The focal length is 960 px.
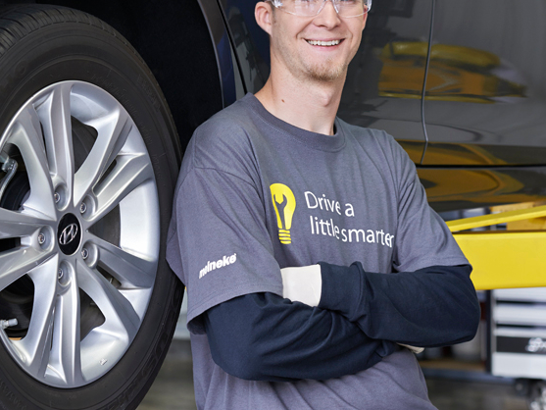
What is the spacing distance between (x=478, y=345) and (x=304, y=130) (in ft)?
25.5

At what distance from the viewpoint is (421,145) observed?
1.99 metres

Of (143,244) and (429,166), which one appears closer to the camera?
(143,244)

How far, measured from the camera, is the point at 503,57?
2.16 meters

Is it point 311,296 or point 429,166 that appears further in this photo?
point 429,166

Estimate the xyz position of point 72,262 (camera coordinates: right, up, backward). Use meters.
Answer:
(-0.29, -0.08, -1.38)

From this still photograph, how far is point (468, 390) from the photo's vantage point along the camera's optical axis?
839cm

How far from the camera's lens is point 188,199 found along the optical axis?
149cm

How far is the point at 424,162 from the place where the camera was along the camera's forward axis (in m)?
2.01

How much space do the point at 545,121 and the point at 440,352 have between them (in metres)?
6.99

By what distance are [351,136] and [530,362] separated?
6104 mm

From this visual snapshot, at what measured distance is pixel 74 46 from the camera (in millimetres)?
1345

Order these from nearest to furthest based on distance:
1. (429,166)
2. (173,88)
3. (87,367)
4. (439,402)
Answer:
(87,367), (173,88), (429,166), (439,402)

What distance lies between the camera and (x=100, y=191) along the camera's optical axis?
1.43 m

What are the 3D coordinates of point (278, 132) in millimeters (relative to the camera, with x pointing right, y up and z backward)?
(10, 121, -1620)

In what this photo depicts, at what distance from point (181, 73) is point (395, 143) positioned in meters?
0.42

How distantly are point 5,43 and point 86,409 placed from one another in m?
0.53

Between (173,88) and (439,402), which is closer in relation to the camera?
(173,88)

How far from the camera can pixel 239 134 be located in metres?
1.53

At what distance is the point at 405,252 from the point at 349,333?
0.26 meters

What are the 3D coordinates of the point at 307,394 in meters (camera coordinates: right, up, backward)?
(0.06, -0.31, -1.60)

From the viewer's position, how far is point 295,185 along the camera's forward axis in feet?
5.31

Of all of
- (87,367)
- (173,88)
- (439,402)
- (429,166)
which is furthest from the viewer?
(439,402)
